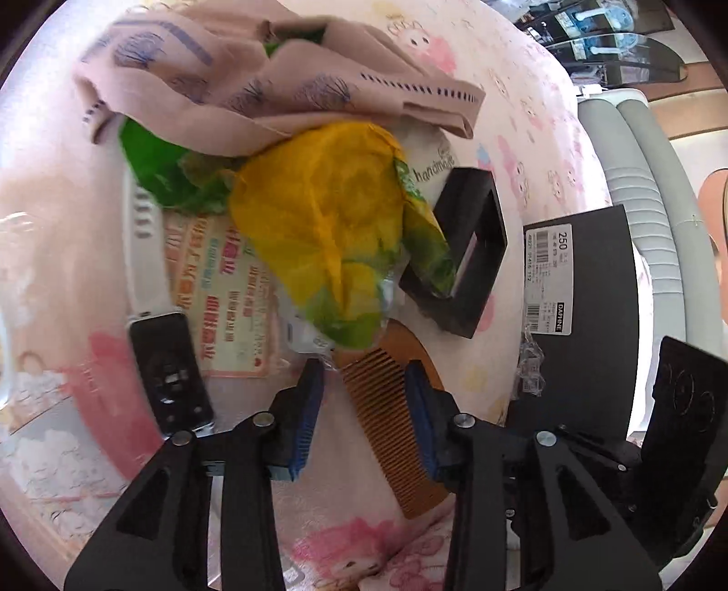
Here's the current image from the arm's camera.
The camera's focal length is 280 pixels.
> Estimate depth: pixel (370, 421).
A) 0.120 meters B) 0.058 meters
A
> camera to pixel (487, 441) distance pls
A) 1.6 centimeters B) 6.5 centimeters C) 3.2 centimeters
B
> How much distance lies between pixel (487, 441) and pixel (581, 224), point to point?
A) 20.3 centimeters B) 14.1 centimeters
A
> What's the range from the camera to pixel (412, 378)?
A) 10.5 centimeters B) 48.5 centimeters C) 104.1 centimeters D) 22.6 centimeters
A
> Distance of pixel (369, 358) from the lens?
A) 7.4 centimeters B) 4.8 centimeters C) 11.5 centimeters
C
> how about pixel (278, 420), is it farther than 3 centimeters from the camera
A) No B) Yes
B
